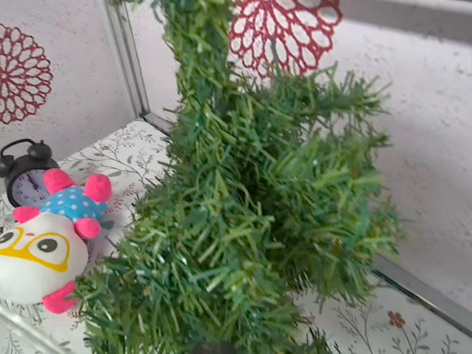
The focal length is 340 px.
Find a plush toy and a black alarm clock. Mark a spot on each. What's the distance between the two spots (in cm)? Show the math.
Plush toy: at (37, 256), depth ≈ 42.1 cm
Black alarm clock: at (23, 169), depth ≈ 54.7 cm
Gap in the image plane ≈ 13.3 cm
Depth gap = 54.7 - 42.1 = 12.6 cm
Distance = sqrt(gap in the image plane^2 + depth gap^2) = sqrt(13.3^2 + 12.6^2) = 18.3 cm
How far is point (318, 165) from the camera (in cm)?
17.1
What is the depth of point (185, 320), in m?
0.18
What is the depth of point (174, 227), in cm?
17.8
